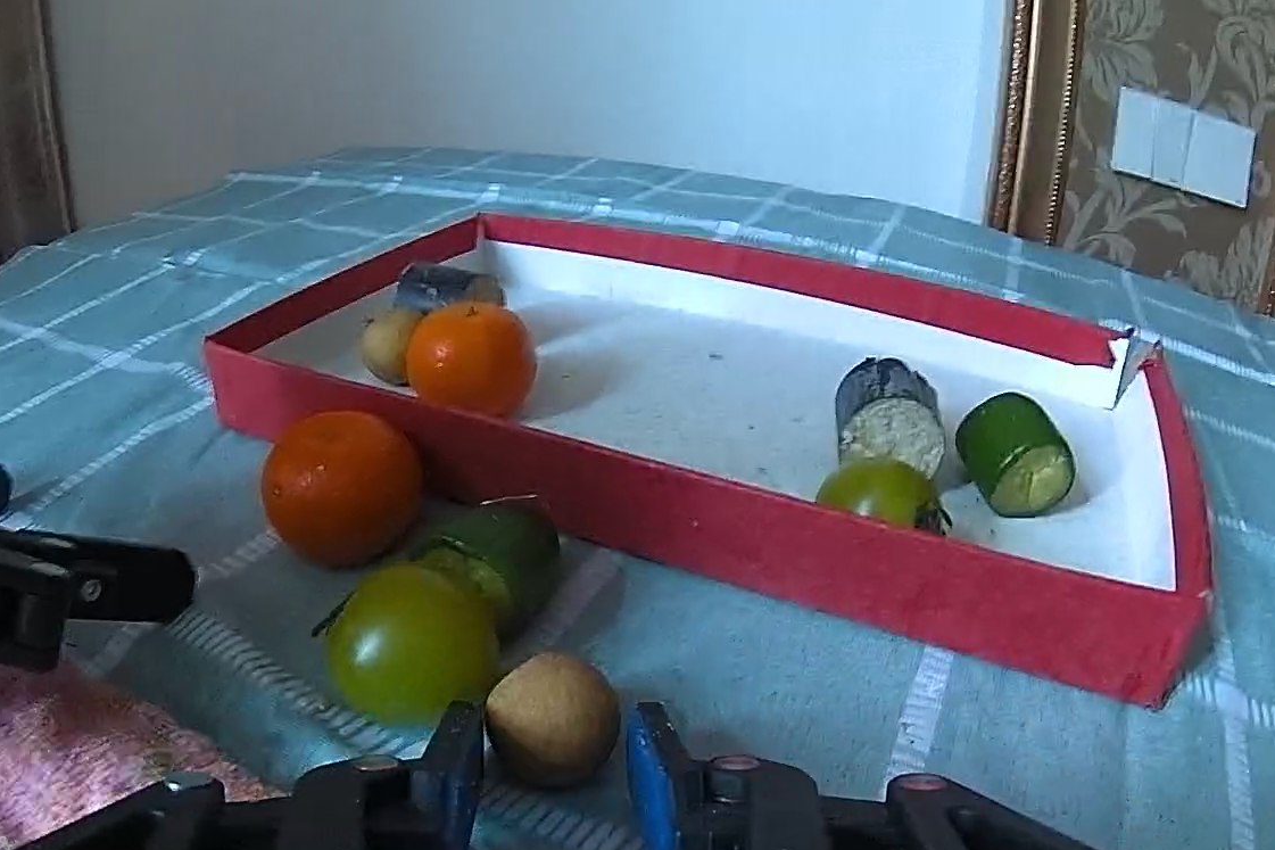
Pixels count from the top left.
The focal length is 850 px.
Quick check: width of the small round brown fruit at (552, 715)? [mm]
23 millimeters
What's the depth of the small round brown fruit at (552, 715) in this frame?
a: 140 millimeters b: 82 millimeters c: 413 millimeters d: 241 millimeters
a
